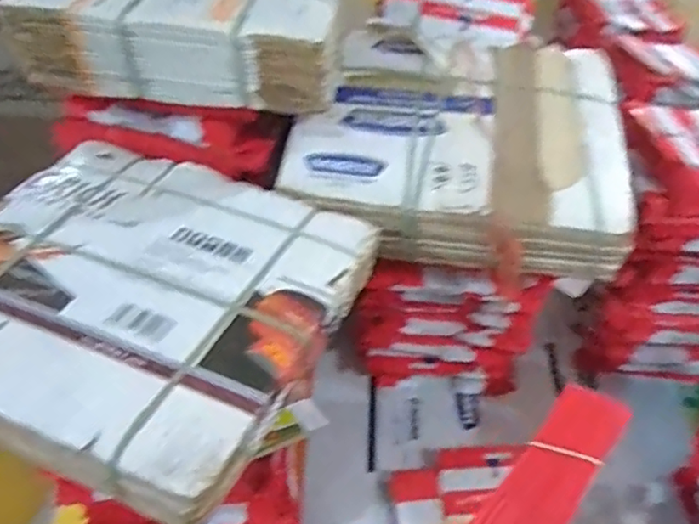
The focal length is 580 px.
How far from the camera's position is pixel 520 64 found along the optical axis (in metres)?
1.05

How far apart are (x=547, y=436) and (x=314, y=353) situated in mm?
349

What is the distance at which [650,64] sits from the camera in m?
1.51

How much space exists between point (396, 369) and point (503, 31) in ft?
2.68

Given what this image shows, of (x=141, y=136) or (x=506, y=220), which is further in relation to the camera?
(x=141, y=136)

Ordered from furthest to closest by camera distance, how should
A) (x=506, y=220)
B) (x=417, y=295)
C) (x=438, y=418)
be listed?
(x=438, y=418), (x=417, y=295), (x=506, y=220)

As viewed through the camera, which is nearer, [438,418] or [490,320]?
[490,320]

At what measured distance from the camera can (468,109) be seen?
3.119 feet

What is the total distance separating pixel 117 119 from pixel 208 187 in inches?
7.75

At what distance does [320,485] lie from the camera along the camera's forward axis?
1.11 meters

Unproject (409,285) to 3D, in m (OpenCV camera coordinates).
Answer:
(0.106, 0.044, 1.011)

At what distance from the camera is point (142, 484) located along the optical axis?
22.28 inches

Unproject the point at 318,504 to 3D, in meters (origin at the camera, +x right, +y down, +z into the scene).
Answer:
(-0.059, 0.472, 1.089)

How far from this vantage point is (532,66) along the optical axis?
1.04 meters

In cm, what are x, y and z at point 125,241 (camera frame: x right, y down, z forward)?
(-28.3, -2.2, 77.0)

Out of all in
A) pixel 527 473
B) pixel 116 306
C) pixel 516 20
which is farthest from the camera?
pixel 516 20

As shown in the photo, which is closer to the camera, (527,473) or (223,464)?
(527,473)

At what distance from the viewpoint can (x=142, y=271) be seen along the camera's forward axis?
72.8 centimetres

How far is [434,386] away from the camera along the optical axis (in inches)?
49.90

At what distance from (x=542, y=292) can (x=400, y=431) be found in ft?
1.37

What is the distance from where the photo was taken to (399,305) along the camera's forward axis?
1147 mm

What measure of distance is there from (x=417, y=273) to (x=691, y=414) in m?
0.75

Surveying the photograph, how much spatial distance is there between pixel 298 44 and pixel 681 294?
85.5 cm
